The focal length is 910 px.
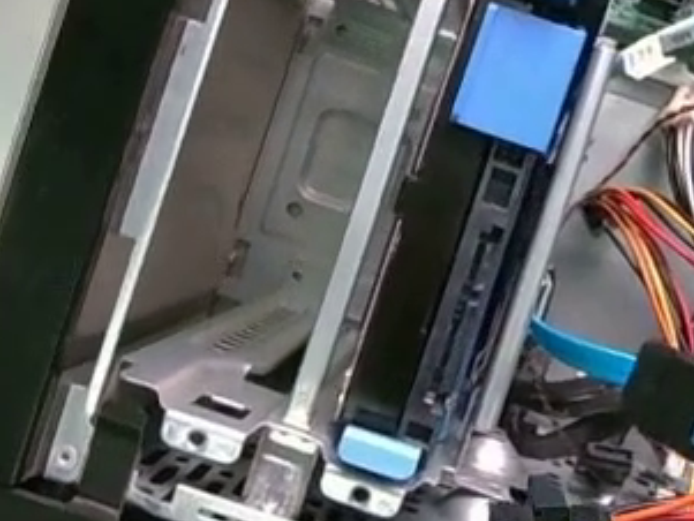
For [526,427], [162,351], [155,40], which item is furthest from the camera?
[526,427]

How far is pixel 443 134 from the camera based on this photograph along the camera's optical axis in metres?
0.19

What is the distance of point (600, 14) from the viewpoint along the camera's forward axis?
19.0 centimetres

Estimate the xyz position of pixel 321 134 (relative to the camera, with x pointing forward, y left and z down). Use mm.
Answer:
(350, 9, -48)

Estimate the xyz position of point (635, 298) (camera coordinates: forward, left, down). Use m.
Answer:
(0.335, -0.108, 0.015)

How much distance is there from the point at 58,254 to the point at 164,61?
42 mm

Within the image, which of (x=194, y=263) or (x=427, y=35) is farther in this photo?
(x=194, y=263)

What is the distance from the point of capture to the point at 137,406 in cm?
19.1

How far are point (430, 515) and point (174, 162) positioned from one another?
0.10 meters

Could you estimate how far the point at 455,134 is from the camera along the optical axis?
0.19 m

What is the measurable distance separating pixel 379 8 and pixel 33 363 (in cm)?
19.1

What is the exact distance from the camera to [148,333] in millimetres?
272

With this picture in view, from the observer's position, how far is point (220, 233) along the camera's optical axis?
321 mm

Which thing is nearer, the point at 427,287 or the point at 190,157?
the point at 427,287

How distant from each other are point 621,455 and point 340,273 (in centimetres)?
12.1

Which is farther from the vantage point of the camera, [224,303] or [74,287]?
[224,303]

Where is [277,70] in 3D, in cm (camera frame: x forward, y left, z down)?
(33.0, 2.4, -6.8)

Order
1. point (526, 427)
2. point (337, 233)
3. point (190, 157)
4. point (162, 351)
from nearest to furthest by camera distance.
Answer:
point (162, 351) < point (190, 157) < point (526, 427) < point (337, 233)

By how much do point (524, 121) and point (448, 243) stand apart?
0.100ft

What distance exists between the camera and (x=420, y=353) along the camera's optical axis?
19.6 cm

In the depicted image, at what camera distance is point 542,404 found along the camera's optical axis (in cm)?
27.8

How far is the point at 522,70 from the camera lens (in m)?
0.18

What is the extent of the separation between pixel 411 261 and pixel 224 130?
0.12 meters
